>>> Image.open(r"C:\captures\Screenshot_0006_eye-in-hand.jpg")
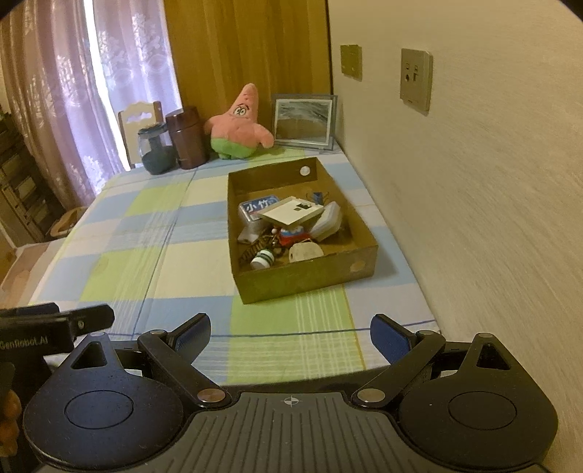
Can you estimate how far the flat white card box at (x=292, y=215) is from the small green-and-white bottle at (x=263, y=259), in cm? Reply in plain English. Going straight from the small green-and-white bottle at (x=263, y=259) to the flat white card box at (x=292, y=215) covers 9.7 cm.
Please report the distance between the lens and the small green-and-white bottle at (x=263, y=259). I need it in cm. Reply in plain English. By my estimate, the small green-and-white bottle at (x=263, y=259) is 42.7 cm from the camera.
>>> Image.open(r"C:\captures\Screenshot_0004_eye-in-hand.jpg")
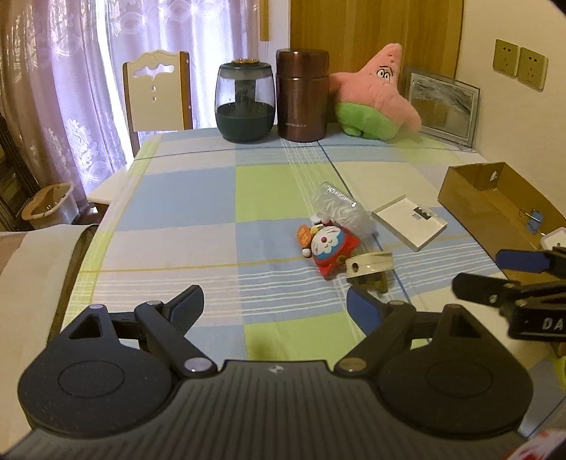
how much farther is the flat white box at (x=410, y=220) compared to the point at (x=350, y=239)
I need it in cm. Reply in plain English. The front-to-back separation from the point at (x=350, y=239) back to the flat white box at (x=410, y=220) is 7.5 cm.
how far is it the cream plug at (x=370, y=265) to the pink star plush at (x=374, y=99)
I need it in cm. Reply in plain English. The straight-line distance between the cream plug at (x=370, y=265) and the pink star plush at (x=374, y=99) is 38.7 cm.
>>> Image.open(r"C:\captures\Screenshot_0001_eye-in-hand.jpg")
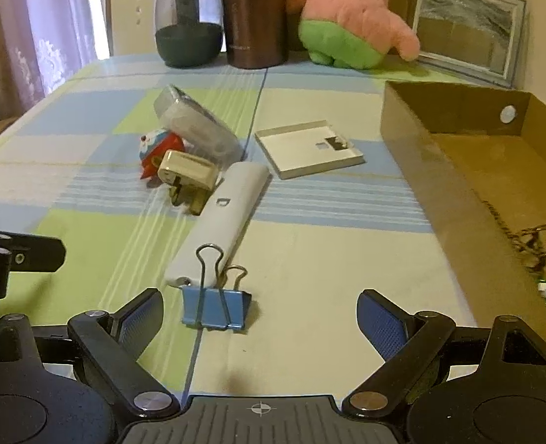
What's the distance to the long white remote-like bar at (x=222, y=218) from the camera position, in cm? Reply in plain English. The distance between the lens and the long white remote-like bar at (x=222, y=218) is 27.9 cm.
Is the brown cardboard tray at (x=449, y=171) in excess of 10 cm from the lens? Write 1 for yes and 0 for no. 1
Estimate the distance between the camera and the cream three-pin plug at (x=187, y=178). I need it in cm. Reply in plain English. In this image, the depth of the cream three-pin plug at (x=187, y=178) is roughly 29.3 cm.
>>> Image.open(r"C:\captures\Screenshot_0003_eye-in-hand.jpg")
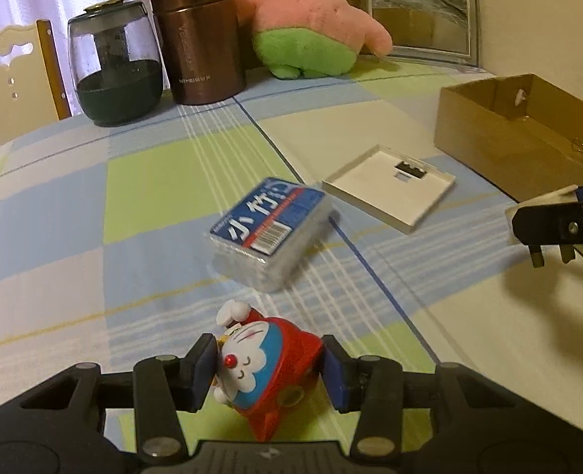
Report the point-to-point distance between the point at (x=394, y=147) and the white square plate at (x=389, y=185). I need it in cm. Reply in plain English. The estimated distance from the white square plate at (x=389, y=185) to the point at (x=394, y=147) is 6.8 cm.
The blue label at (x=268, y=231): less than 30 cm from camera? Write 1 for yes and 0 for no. 1
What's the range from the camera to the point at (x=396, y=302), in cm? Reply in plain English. From the viewpoint of this photo, the point at (x=396, y=302) is 21.5 cm away.
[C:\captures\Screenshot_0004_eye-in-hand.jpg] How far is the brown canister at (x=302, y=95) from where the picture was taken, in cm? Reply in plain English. In camera coordinates, the brown canister at (x=302, y=95) has a depth of 46.5 cm.
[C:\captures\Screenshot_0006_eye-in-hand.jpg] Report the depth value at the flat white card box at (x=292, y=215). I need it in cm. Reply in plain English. Measured from the camera, the flat white card box at (x=292, y=215) is 46.8 cm away.
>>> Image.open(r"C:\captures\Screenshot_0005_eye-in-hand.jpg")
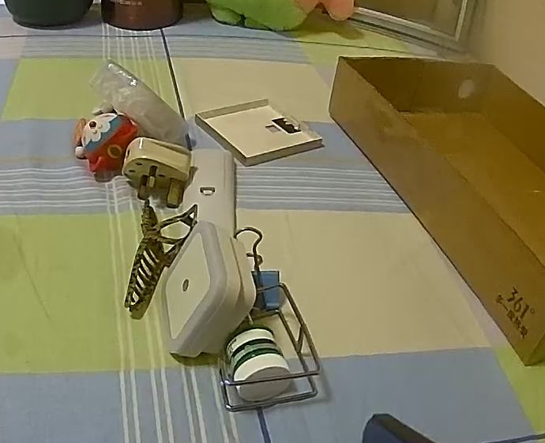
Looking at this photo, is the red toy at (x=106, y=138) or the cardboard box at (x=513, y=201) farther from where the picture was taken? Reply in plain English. As for the red toy at (x=106, y=138) and the cardboard box at (x=513, y=201), the farther away is the cardboard box.
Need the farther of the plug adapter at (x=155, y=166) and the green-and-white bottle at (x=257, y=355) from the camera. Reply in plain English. Looking at the plug adapter at (x=155, y=166) and the green-and-white bottle at (x=257, y=355), the one further back is the plug adapter.
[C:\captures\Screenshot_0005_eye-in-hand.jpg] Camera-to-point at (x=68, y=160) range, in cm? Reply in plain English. The point at (x=68, y=160) has a depth from the camera of 46.7 cm.
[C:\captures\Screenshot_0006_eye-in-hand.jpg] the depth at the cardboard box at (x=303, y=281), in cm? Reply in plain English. The distance from the camera to the cardboard box at (x=303, y=281) is 39.0 cm.
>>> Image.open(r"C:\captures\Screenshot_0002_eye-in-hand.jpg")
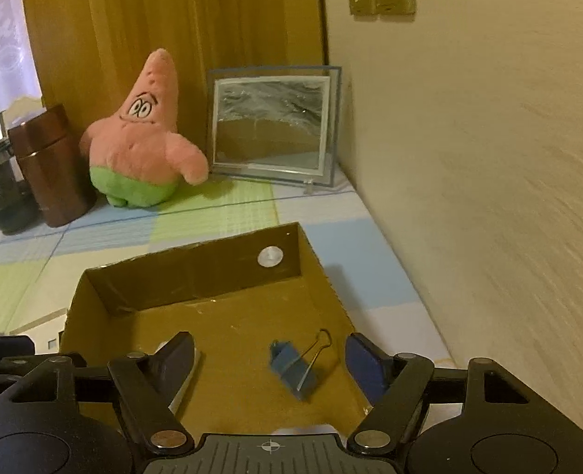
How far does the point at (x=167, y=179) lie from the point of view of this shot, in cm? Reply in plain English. Along the camera's viewing axis, the point at (x=167, y=179) is 47.3 cm out.
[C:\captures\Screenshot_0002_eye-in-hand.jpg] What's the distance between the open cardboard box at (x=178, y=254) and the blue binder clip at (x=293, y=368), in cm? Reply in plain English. Measured in 3D, the distance from the open cardboard box at (x=178, y=254) to the blue binder clip at (x=293, y=368) is 14.8 cm.
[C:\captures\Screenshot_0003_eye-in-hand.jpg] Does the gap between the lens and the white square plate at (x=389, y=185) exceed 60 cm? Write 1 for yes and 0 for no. 0
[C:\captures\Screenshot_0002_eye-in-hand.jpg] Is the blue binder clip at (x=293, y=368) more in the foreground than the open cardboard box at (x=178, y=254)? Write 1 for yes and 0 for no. 1
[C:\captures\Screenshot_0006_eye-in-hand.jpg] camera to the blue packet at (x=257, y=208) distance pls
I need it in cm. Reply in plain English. Looking through the camera, the blue packet at (x=257, y=208) is about 50.1 cm away.
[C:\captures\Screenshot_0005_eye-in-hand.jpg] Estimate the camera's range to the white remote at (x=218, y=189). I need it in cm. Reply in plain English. The white remote at (x=218, y=189) is at a depth of 44.2 cm.
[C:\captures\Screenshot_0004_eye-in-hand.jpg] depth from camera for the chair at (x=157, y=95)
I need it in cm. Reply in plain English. By my estimate, the chair at (x=157, y=95) is 99.1 cm from the camera.
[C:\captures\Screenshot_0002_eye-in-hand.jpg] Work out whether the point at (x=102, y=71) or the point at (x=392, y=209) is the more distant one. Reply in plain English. In terms of distance to the camera, between the point at (x=102, y=71) and the point at (x=392, y=209) the larger belongs to the point at (x=102, y=71).
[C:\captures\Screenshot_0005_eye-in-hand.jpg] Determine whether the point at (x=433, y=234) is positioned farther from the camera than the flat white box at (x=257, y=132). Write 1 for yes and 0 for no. 0
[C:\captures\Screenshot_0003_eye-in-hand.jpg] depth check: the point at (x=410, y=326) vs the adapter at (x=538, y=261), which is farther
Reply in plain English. Given the point at (x=410, y=326) and the adapter at (x=538, y=261), the farther one from the lens is the point at (x=410, y=326).
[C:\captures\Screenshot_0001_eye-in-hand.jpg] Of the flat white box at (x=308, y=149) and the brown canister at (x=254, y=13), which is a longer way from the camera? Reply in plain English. Comparing the flat white box at (x=308, y=149) with the brown canister at (x=254, y=13), the object at greater depth is the brown canister.
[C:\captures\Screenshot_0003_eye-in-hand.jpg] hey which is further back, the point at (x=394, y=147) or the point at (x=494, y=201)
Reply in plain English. Comparing the point at (x=394, y=147) with the point at (x=494, y=201), the object at greater depth is the point at (x=394, y=147).
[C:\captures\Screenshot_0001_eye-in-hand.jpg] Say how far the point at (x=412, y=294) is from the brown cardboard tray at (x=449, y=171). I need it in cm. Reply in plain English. distance from the point at (x=412, y=294) to the brown cardboard tray at (x=449, y=171) is roughly 8.8 cm
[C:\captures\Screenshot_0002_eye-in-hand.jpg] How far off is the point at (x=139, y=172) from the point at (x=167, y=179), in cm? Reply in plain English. A straight line from the point at (x=167, y=179) to the point at (x=139, y=172) would be 4.3 cm long.
